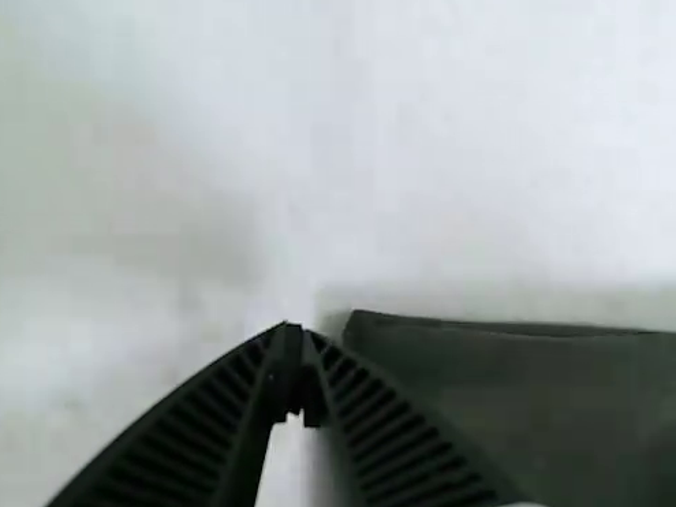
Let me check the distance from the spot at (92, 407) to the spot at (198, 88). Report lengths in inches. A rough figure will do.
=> 3
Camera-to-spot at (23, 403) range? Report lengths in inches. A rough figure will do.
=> 6
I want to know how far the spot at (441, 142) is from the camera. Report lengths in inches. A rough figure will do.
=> 5
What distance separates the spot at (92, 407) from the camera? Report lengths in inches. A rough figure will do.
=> 6
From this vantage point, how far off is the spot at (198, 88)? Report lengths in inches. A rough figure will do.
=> 5
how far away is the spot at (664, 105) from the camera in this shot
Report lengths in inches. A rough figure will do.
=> 6
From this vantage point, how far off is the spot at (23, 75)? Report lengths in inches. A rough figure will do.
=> 5
